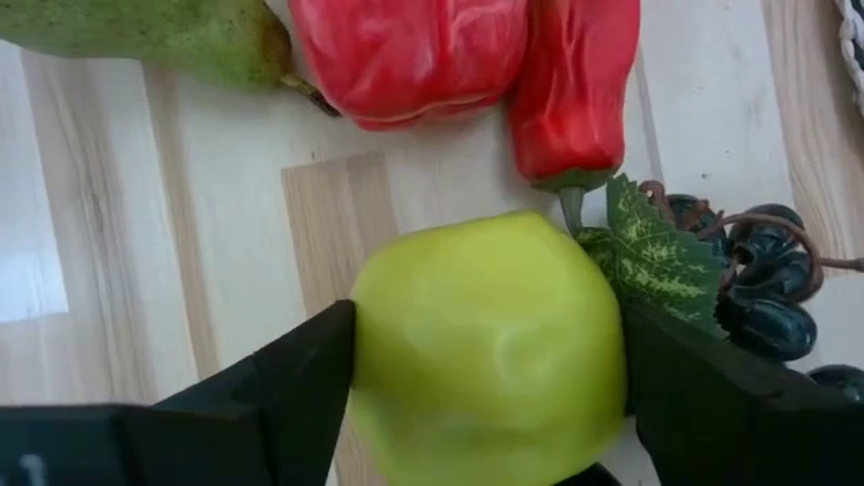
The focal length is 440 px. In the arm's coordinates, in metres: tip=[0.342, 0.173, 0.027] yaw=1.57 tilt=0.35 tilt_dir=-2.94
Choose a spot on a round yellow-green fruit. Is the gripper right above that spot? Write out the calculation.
Round yellow-green fruit: at (489, 354)
Going straight down, the gripper lands at: (477, 319)
Error right in the picture ≈ 0.002 m
Error up in the picture ≈ -0.001 m
Picture right, in the arm's axes = (cos(yaw), sin(yaw)) = (cos(1.57), sin(1.57)) = (0.001, 1.000)
Picture up, in the arm's axes = (-sin(yaw), cos(yaw)) = (-1.000, 0.001)
Move = error right * picture right + error up * picture up = 0.002 * (0.001, 1.000) + (-0.001) * (-1.000, 0.001) = (0.001, 0.002) m
Goal = tip + move = (0.342, 0.173) + (0.001, 0.002) = (0.343, 0.175) m
Distance to move = sqrt(0.001^2 + 0.002^2) = 0.002 m
Lined up (within 0.02 m)? 0.002 < 0.02, so yes
